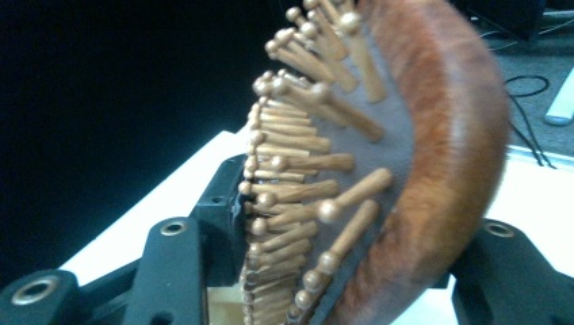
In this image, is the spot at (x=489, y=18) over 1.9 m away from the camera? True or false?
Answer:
false
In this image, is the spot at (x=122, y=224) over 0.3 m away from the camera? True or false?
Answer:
true
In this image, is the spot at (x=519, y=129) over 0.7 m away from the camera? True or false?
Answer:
true
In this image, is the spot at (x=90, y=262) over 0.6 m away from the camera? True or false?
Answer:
false
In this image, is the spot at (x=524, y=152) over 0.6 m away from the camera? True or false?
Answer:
true
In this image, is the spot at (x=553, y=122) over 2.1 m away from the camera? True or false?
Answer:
false
